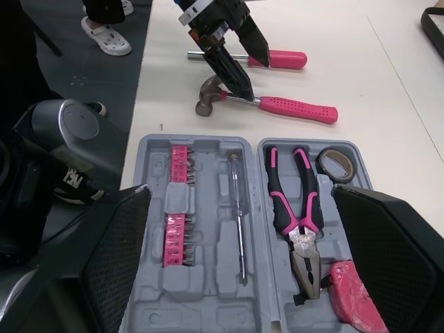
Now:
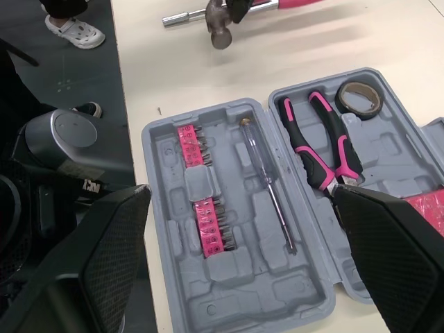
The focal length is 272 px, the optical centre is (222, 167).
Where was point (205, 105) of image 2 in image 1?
[203, 133]
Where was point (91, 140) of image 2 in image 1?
[91, 135]
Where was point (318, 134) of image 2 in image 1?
[293, 186]
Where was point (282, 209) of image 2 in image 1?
[244, 241]
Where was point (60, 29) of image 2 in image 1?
[92, 31]
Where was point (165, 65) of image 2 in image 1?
[179, 90]
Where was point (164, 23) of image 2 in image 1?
[188, 55]
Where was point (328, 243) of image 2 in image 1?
[277, 282]
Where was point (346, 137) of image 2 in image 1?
[316, 194]
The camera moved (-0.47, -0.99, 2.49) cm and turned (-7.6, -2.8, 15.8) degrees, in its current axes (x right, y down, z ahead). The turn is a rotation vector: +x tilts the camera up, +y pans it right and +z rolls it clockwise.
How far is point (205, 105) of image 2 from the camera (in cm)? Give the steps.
In image 1: (203, 133)
Lens distortion: small
Corrected for the turn = (203, 133) rotated by (7.6, 2.8, -15.8) degrees = (202, 101)
Shift in y = 101 - 105 = -4 px, too small to triangulate
Depth by eye: about 29.6 cm
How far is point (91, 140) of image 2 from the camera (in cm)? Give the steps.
In image 1: (91, 135)
Lens distortion: small
Corrected for the turn = (91, 135) rotated by (7.6, 2.8, -15.8) degrees = (96, 135)
Shift in x = 96 - 91 = 5 px, too small to triangulate
Depth by eye: about 37.3 cm
